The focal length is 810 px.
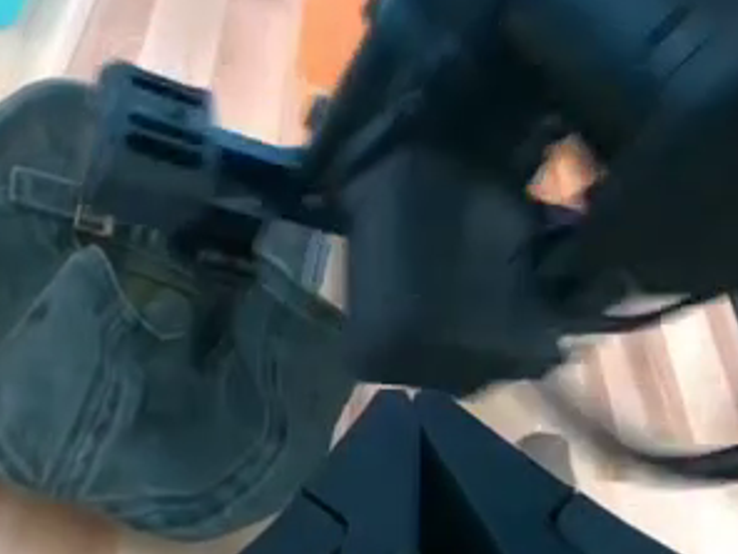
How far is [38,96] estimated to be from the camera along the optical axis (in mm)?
352

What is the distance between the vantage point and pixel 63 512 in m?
0.297

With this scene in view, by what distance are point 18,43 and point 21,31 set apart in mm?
13

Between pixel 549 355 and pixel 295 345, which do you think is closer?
pixel 549 355

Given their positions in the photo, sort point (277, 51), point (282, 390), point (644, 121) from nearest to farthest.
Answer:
point (644, 121) → point (282, 390) → point (277, 51)

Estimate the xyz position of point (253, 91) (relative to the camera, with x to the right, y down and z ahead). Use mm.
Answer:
(-70, -112, 485)

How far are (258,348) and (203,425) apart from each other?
3.9cm

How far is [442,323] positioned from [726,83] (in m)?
0.085

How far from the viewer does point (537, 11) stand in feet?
0.548

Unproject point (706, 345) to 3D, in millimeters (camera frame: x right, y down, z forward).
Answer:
(188, 38, 455)

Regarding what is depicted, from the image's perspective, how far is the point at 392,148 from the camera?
215 millimetres

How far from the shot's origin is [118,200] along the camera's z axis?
8.58 inches

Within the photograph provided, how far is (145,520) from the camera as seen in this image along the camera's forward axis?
0.278 meters

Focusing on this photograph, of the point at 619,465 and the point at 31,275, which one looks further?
the point at 619,465

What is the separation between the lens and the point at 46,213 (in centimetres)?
32.8

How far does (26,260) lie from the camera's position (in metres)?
0.318

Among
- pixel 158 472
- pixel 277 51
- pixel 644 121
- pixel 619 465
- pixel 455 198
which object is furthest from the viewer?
pixel 277 51

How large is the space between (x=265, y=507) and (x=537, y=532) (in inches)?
10.03

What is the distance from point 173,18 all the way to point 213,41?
0.100ft

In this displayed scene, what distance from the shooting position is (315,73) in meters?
0.506

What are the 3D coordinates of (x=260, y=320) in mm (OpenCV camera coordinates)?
(-42, 17, 313)

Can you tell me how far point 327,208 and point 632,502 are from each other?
0.225 m
